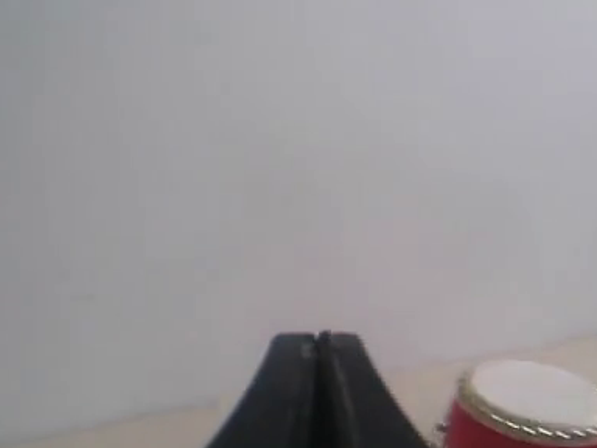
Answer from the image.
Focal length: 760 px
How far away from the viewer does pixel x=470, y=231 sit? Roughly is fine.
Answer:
Estimated at 83 cm.
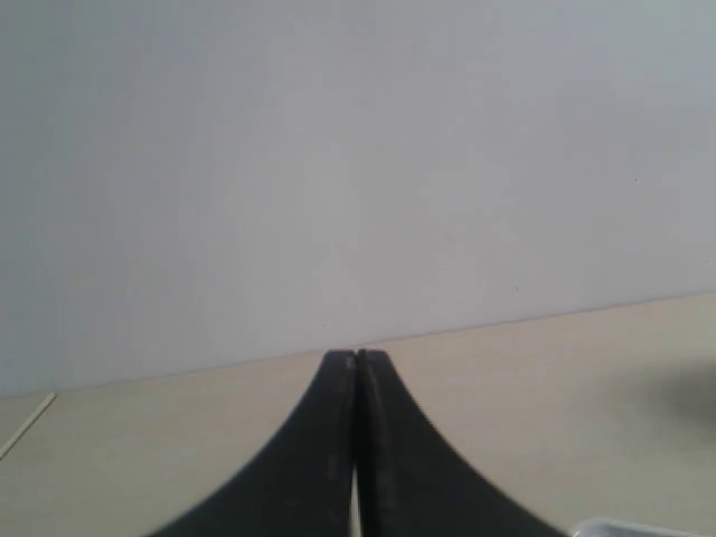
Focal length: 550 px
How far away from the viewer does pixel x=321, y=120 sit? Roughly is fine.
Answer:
Estimated at 61 cm.
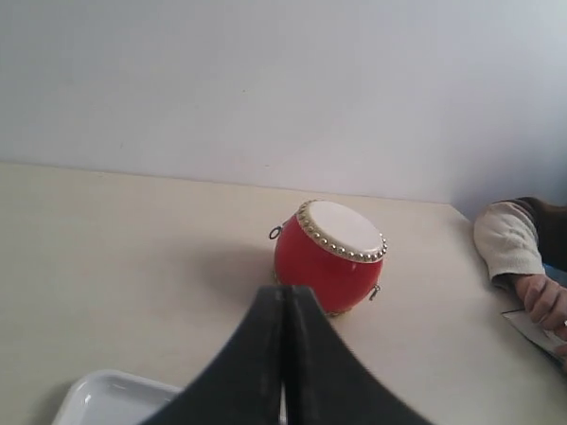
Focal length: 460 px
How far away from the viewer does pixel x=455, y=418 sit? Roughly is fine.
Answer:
Estimated at 53 cm.
